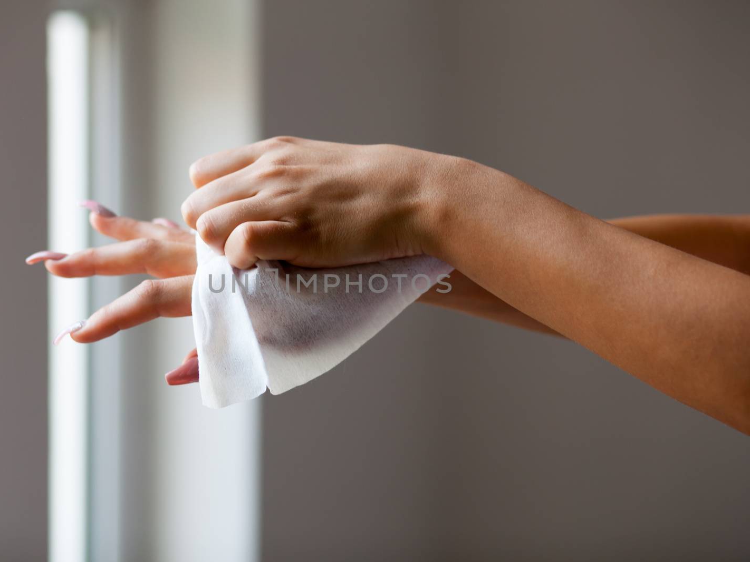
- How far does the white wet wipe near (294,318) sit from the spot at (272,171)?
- 8.2 centimeters
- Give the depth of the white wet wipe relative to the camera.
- 43.4 centimeters
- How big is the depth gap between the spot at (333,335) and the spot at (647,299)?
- 8.1 centimeters
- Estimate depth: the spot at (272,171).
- 43.9 centimeters
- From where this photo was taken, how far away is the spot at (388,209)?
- 42.3 centimeters
